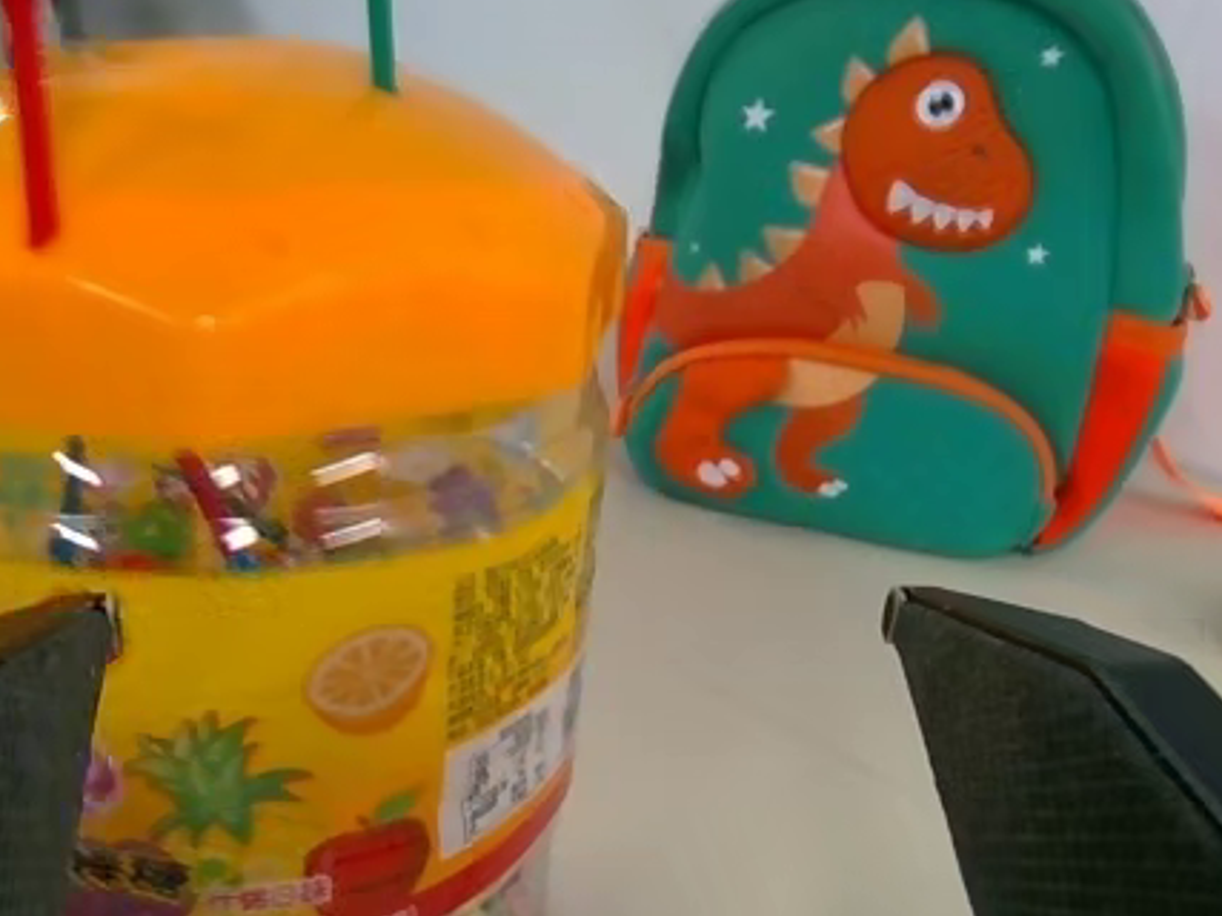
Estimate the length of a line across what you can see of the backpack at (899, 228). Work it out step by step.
True size: about 23.7 cm
Edge pixels: (659, 181), (1195, 288)
Size in the image = sqrt((1195 - 659)^2 + (288 - 181)^2) = 547 px
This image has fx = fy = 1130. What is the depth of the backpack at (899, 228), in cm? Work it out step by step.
Depth = focal length * true size / size in the image = 1130 * 23.7 / 547 = 49.0 cm
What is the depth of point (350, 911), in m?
0.181
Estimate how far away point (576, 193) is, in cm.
17.8
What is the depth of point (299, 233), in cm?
13.9
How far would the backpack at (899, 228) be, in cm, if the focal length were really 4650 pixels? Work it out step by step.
Depth = focal length * true size / size in the image = 4650 * 23.7 / 547 = 201.5 cm
